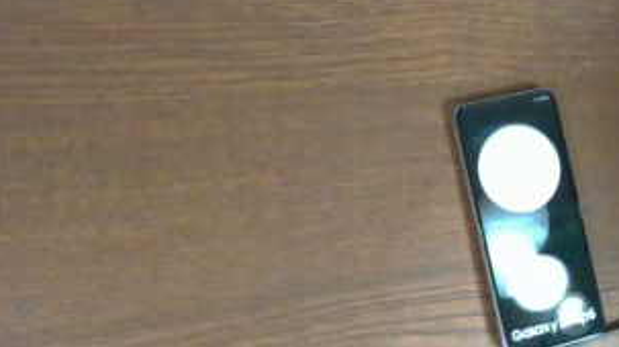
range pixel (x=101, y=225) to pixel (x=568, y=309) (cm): 29.3
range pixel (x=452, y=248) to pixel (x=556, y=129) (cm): 10.4
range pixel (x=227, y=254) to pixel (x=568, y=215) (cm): 21.8
